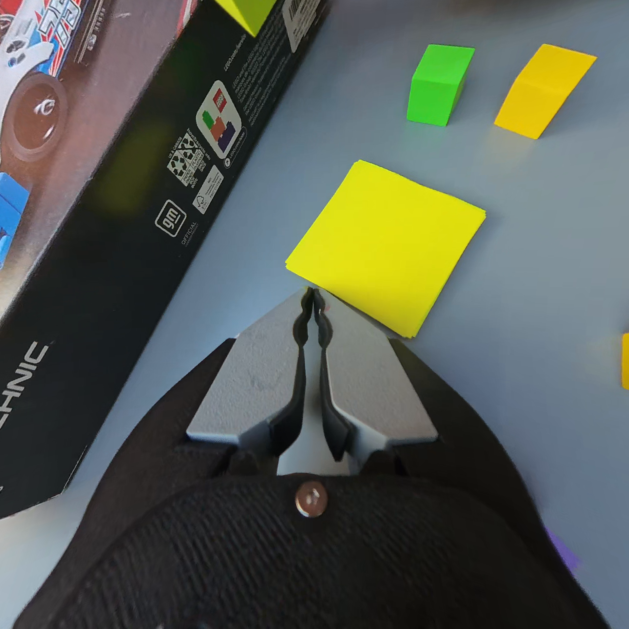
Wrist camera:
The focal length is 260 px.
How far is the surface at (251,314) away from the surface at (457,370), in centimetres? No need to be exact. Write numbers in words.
Twelve centimetres

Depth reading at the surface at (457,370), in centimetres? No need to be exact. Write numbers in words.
Thirteen centimetres

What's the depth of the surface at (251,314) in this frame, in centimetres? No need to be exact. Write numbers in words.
Sixteen centimetres

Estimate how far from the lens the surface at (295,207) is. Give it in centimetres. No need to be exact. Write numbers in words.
Seventeen centimetres

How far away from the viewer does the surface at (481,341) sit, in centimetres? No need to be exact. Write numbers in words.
Thirteen centimetres

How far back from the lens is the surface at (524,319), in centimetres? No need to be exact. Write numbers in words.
Thirteen centimetres

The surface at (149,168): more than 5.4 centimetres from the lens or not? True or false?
True

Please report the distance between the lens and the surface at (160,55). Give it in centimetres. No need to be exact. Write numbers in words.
Twelve centimetres

